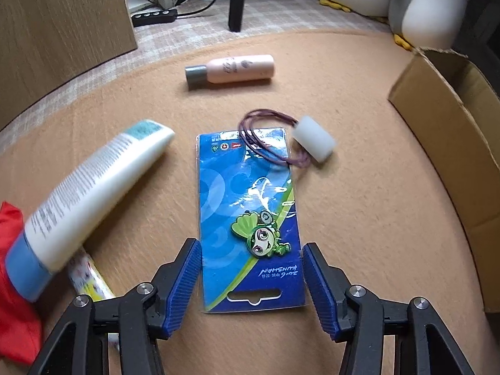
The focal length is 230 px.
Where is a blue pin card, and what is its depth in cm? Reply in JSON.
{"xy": [247, 206], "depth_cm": 12.9}
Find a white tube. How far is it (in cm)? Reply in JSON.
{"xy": [59, 226], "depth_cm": 8.8}
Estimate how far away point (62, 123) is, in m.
0.155
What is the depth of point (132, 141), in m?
0.123
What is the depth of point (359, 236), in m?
0.133
